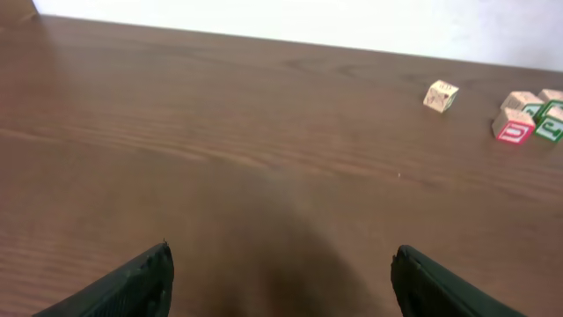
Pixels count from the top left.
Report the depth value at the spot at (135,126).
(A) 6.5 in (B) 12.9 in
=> B
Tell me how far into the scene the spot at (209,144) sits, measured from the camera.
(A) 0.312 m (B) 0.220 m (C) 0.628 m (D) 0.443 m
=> A
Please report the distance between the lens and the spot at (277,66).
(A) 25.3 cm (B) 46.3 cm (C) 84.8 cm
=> B
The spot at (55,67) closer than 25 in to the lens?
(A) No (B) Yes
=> B
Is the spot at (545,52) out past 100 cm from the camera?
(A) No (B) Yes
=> A
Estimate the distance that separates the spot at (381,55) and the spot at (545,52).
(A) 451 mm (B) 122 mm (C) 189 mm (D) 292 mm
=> D
